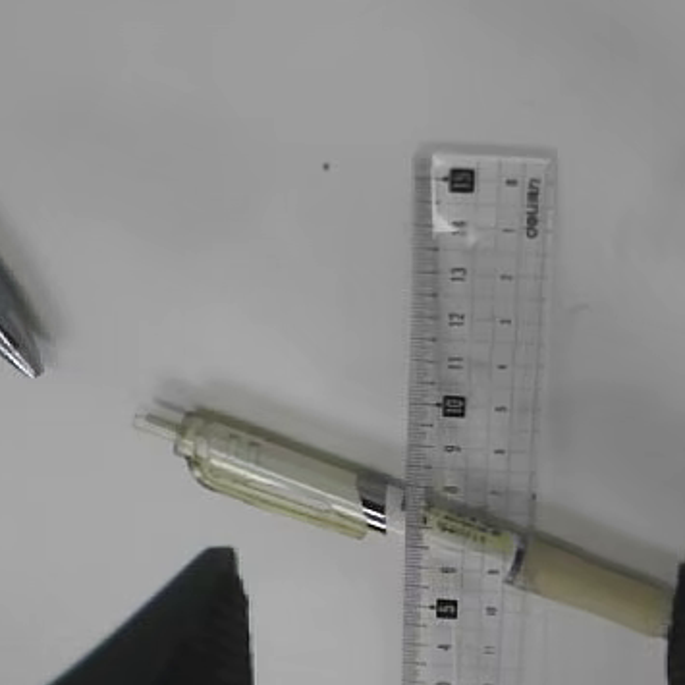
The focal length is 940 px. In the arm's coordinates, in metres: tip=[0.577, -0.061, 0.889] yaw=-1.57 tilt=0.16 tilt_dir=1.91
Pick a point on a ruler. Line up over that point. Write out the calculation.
Ruler: pixel (483, 236)
Where the gripper would land: (514, 284)
Offset right in the image: about -0.007 m
Offset up in the image: about 0.010 m
Image right, in the arm's axes = (cos(yaw), sin(yaw)) = (cos(-1.57), sin(-1.57)) = (0.001, -1.000)
Image up, in the arm's axes = (-sin(yaw), cos(yaw)) = (1.000, 0.001)
Move = offset right * image right + offset up * image up = -0.007 * (0.001, -1.000) + 0.010 * (1.000, 0.001) = (0.010, 0.007) m
Target = tip + move = (0.577, -0.061) + (0.010, 0.007) = (0.587, -0.054) m
Distance to move = sqrt(0.010^2 + 0.007^2) = 0.012 m
Lined up to begin with (within 0.02 m)? 0.012 < 0.02, so yes
